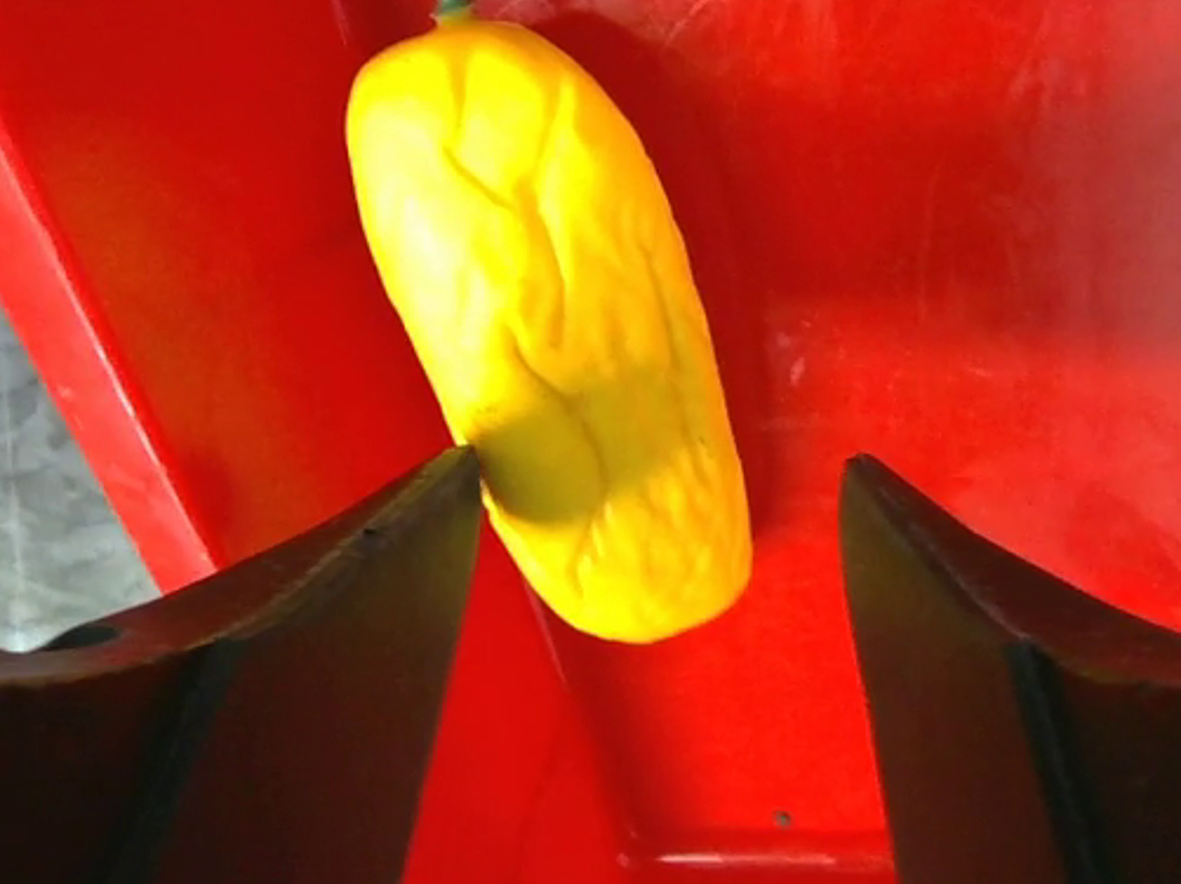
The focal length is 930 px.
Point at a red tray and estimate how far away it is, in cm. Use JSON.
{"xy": [1031, 130], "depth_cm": 16.0}
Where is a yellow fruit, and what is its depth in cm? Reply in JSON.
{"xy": [523, 240], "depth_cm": 13.4}
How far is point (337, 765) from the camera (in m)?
0.094
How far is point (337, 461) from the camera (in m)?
0.156
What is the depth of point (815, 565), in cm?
20.8
